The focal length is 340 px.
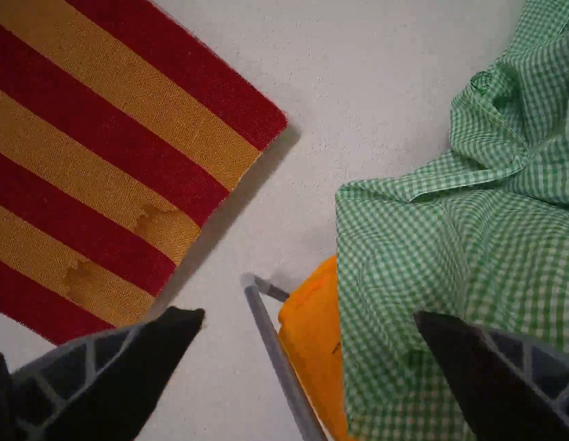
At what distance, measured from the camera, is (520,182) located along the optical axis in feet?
0.727

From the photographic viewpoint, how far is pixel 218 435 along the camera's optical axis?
1.557ft

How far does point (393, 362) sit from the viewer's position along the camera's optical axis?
17.3cm

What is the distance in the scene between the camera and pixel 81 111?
11.71 inches

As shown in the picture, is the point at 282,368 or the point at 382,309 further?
the point at 282,368

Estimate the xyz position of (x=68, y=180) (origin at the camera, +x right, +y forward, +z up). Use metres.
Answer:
(-0.209, 0.314, 0.039)

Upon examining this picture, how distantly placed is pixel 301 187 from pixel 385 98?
0.139 meters

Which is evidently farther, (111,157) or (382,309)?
(111,157)

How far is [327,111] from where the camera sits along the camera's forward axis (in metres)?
0.358

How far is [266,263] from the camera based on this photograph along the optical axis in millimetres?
401

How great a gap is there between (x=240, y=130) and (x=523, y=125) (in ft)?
0.891

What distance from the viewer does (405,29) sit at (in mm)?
346

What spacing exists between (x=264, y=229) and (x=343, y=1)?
257mm

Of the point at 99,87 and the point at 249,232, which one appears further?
the point at 249,232

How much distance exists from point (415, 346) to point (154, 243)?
0.928 feet

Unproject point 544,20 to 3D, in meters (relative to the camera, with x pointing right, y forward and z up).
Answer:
(0.265, 0.284, 0.208)

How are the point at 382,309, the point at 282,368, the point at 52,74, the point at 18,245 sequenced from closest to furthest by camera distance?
the point at 382,309 → the point at 282,368 → the point at 52,74 → the point at 18,245

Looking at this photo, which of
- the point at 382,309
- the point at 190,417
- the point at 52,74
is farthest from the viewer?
the point at 190,417

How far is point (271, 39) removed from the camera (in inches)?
12.69

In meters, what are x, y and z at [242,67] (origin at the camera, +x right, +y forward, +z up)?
(-0.042, 0.325, 0.151)

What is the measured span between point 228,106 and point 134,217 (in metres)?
0.146

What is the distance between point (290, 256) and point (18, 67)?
0.336 meters

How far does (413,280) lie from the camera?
20.2 cm
